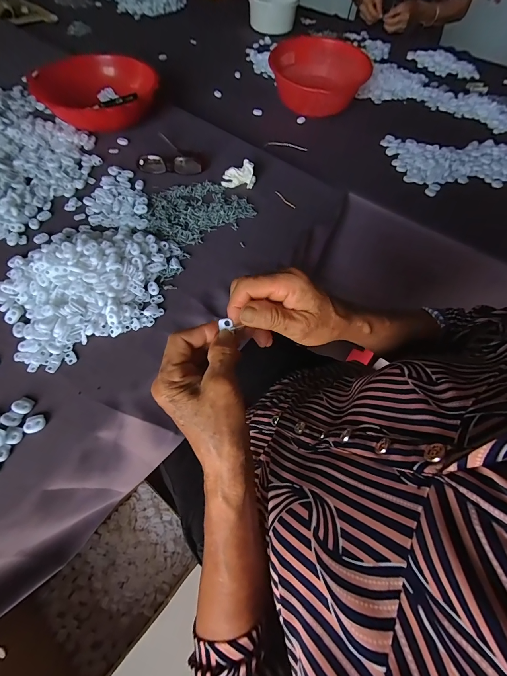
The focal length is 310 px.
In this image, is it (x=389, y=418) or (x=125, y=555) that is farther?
(x=125, y=555)

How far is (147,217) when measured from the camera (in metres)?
0.522

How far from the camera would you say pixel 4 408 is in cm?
36.5

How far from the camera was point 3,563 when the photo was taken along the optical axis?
347 millimetres

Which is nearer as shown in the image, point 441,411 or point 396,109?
point 441,411

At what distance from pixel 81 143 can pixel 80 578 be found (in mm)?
943

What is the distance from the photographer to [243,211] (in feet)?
1.834

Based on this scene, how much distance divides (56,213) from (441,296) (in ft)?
2.455

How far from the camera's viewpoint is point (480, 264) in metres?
0.566

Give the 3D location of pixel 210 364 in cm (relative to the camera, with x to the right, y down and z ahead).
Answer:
(-3.2, 2.0, 22.8)

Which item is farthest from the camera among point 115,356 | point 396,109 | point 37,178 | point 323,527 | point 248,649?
point 396,109

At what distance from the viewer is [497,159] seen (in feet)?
2.266

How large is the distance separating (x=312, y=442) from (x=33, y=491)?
0.992 feet

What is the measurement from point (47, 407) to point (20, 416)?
0.089ft

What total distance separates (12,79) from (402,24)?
1.224 metres

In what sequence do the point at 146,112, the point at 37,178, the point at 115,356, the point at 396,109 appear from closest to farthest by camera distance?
the point at 115,356
the point at 37,178
the point at 146,112
the point at 396,109

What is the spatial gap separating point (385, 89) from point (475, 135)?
0.887 feet

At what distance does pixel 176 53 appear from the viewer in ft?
3.164

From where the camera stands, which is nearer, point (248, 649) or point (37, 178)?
point (248, 649)

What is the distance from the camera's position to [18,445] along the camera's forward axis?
34.9 cm

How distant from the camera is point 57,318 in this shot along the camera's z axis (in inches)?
16.00

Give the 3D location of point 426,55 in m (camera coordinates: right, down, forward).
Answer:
(0.543, -0.885, 0.968)

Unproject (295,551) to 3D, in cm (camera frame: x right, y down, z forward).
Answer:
(2.6, 13.2, 19.0)
